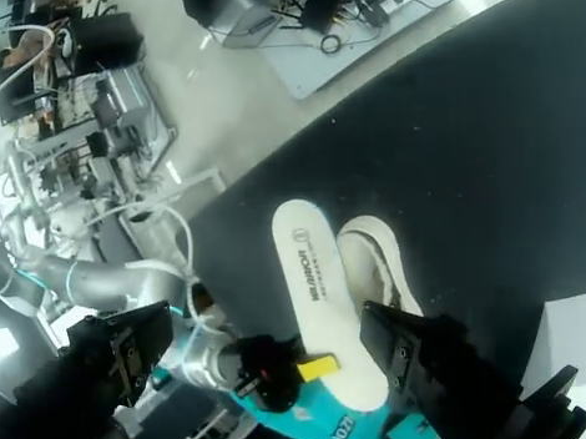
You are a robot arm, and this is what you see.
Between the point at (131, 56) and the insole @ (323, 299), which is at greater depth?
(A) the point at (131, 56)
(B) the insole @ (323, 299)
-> A
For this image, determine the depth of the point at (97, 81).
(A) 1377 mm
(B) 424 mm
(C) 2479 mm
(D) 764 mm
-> A
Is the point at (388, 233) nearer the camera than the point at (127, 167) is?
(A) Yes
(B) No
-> A
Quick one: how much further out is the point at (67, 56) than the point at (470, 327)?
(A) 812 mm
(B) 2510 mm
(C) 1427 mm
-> A
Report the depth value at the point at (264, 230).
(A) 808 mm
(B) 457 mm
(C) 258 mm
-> B
